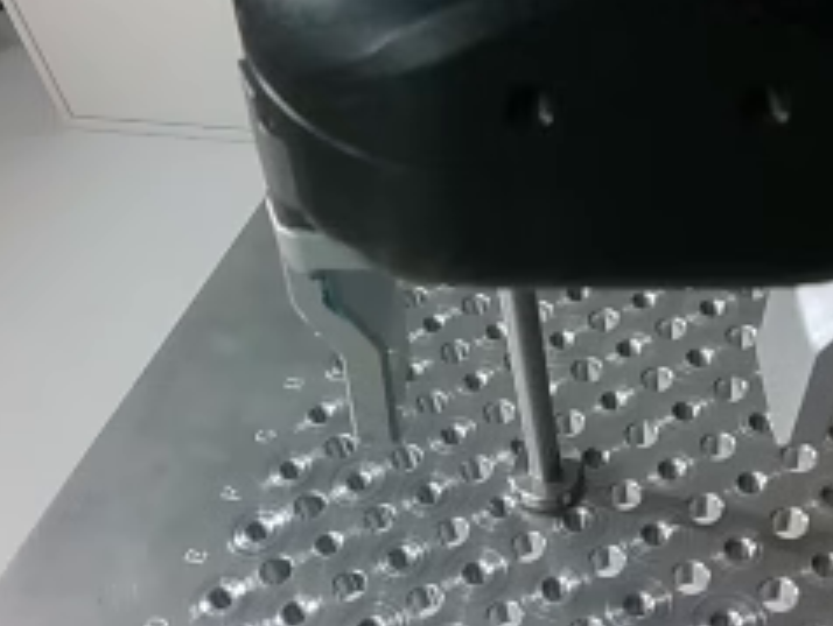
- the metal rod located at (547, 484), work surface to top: 7 centimeters
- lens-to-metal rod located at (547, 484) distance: 27 centimeters
